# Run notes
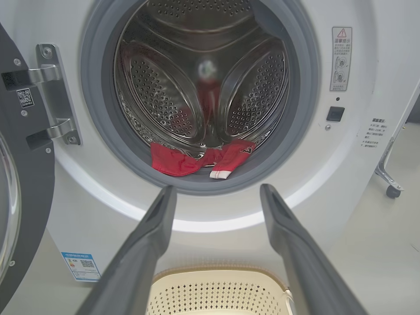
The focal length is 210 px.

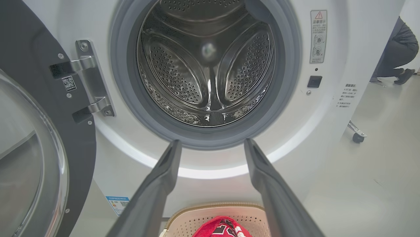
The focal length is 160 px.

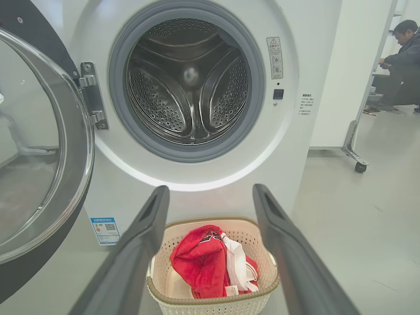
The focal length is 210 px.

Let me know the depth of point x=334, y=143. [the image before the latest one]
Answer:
13.3 in
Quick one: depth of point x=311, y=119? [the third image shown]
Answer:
19.0 in
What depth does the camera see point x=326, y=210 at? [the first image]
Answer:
15.0 in
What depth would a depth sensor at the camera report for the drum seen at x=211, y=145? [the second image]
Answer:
14.0 in
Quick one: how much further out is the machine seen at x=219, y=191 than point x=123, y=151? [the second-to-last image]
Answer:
3.1 in
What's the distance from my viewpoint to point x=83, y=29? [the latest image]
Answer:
15.1 in
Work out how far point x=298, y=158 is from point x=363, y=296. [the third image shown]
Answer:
18.4 in
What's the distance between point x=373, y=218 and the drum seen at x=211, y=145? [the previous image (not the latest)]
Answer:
31.8 in
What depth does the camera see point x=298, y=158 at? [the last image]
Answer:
20.9 in
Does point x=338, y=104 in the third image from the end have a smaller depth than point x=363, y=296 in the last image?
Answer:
yep
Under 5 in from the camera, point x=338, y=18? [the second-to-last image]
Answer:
nope
